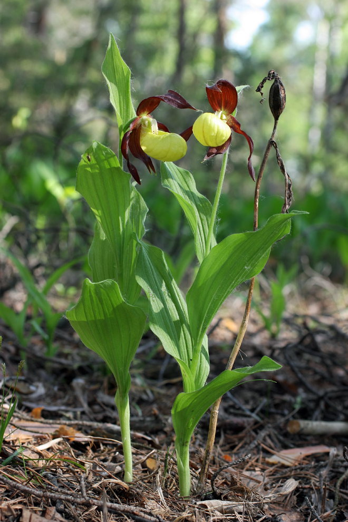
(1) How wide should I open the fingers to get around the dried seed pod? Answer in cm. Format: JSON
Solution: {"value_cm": 1.2}
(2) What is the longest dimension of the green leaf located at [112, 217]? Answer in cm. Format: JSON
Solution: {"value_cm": 11.3}
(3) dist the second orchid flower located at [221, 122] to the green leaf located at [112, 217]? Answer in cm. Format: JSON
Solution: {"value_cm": 9.7}
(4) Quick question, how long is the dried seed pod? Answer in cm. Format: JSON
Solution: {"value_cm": 3.1}
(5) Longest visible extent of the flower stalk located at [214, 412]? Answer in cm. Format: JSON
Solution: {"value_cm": 29.6}
